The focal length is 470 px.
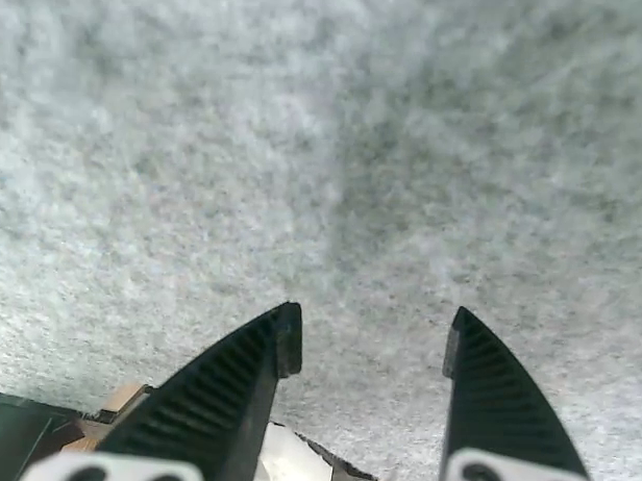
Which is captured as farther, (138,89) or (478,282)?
(478,282)

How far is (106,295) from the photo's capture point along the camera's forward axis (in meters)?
0.160

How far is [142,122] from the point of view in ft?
0.345

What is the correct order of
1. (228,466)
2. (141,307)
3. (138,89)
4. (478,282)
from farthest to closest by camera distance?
(141,307), (478,282), (138,89), (228,466)

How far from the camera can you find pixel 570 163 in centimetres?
9.2

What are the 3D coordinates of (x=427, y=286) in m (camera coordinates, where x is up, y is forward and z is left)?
(-0.013, 0.126, -0.029)

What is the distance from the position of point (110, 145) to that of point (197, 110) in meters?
0.027

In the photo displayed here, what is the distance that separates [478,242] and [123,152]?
87mm

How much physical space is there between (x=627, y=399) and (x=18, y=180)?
19.1 centimetres

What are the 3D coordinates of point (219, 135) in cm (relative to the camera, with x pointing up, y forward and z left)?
(2.3, 10.4, 2.2)

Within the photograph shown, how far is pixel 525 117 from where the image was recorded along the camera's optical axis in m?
0.087

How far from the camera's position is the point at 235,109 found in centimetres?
9.8

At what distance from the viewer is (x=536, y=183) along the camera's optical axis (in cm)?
9.7

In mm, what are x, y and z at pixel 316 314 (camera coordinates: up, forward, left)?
(-23, 146, 1)

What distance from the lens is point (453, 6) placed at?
7.6 centimetres

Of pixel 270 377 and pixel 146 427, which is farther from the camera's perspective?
pixel 270 377

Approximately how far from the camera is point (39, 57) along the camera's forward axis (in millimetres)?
98

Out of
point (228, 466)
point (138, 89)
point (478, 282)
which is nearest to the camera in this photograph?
point (228, 466)

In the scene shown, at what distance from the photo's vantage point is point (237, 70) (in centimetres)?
9.2

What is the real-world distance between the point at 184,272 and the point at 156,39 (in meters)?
0.072

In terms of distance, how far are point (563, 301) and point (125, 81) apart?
0.116m

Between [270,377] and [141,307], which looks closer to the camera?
[270,377]
